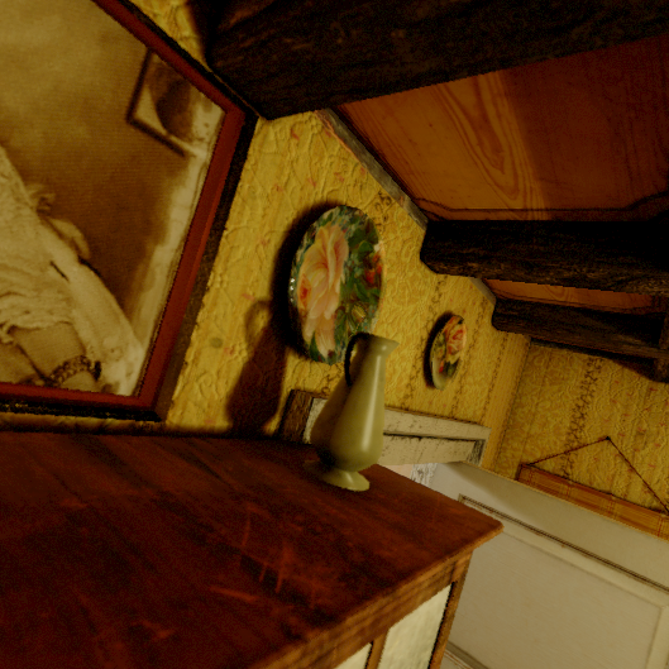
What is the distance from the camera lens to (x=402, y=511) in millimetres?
653

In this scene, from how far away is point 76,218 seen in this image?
54cm

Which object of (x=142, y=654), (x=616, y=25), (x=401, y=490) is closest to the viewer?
(x=142, y=654)

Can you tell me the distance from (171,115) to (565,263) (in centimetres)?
97

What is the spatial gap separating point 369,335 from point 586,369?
229 cm

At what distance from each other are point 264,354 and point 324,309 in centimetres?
20

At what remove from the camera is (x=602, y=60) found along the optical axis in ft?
2.00

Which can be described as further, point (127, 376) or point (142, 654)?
point (127, 376)

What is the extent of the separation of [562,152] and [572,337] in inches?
46.7

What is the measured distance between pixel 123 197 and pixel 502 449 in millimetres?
2657

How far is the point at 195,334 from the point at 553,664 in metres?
1.89

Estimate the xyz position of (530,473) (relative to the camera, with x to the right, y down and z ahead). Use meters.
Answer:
(1.19, 0.85, 2.50)

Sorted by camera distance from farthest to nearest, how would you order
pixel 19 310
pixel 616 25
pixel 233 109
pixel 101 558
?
pixel 233 109 → pixel 19 310 → pixel 616 25 → pixel 101 558

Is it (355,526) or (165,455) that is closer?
(355,526)

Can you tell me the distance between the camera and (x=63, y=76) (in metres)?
0.50

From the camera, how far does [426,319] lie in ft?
4.77

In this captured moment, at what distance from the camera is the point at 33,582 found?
0.84ft

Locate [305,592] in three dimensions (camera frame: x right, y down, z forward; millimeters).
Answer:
(-26, 226, 345)

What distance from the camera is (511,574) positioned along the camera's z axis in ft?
5.63

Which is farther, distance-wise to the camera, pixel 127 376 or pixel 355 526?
pixel 127 376

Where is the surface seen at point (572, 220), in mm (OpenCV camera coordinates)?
(607, -290, 1078)

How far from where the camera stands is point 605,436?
7.75ft

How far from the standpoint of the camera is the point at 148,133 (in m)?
0.59
